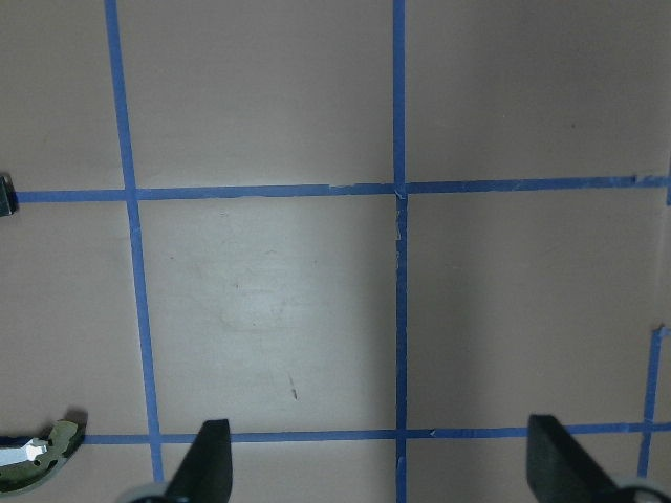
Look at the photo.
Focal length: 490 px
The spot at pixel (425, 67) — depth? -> The depth is 41.4 centimeters.
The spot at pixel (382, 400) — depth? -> The depth is 47.1 centimeters.
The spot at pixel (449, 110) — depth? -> The depth is 42.1 centimeters.
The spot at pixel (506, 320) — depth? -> The depth is 45.6 centimeters.
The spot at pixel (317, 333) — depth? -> The depth is 45.9 centimeters.
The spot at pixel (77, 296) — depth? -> The depth is 45.1 centimeters.
